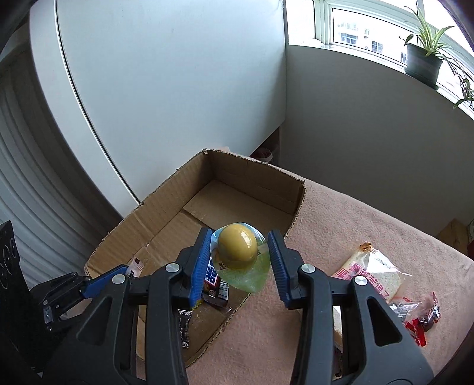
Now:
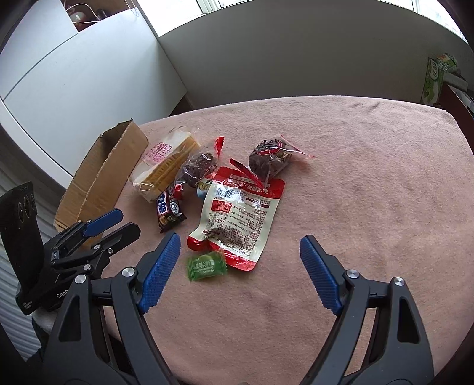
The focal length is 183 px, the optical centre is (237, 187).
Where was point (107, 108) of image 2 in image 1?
[212, 103]
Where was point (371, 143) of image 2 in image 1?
out of view
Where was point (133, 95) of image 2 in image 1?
[244, 102]
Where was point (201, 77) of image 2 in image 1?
[310, 116]
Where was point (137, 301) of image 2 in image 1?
on the gripper
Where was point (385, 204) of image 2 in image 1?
out of view
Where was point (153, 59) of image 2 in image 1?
[274, 68]
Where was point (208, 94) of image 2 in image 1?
[306, 137]
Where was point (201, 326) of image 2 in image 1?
out of view
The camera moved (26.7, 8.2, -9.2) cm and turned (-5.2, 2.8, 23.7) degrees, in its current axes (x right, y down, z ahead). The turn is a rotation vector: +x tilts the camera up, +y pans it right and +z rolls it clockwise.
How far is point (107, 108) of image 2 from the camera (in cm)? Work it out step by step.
Same point in image 1: (212, 103)
Lens distortion: too large to triangulate
Depth by eye ~ 42.5 cm
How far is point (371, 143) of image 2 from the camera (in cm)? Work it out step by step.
Same point in image 1: out of view, so can't triangulate
Depth by eye ~ 17.7 cm
